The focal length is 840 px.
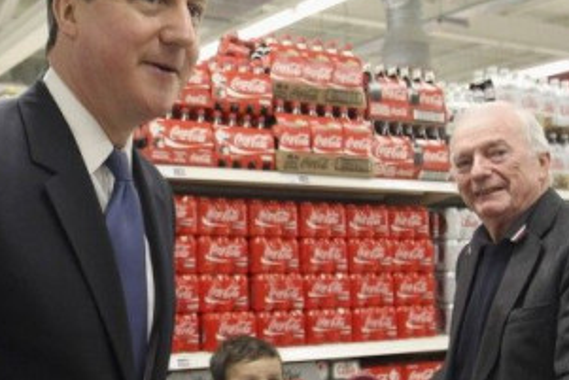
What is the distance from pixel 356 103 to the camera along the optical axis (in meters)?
3.90

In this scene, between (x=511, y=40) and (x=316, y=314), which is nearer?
(x=316, y=314)

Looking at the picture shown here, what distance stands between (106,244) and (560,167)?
3.79m

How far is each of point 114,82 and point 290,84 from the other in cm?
252

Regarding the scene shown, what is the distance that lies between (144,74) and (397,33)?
30.3 ft

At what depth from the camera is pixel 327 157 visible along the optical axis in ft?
12.0

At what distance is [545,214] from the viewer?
2.40 m

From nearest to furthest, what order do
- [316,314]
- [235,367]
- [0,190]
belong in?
[0,190]
[235,367]
[316,314]

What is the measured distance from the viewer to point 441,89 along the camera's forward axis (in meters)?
4.35

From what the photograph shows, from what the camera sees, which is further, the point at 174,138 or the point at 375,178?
the point at 375,178

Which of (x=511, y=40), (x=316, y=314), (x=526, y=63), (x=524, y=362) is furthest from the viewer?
(x=526, y=63)

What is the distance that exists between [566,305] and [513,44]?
12.6 metres

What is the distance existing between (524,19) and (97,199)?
14494 millimetres

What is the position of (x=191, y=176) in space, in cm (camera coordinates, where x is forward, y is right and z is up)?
(324, -36, 5)

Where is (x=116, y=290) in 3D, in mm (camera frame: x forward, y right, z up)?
(1088, -222, -133)

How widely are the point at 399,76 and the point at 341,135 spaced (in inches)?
25.1

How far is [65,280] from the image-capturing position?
1044 mm

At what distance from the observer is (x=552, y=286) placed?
2.26 metres

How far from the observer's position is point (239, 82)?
3.51 meters

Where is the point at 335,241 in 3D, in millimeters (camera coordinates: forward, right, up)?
(3822, 214, -230)

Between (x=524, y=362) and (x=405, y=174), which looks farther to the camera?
(x=405, y=174)

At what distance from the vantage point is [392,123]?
13.5 ft

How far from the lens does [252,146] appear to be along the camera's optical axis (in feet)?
11.4
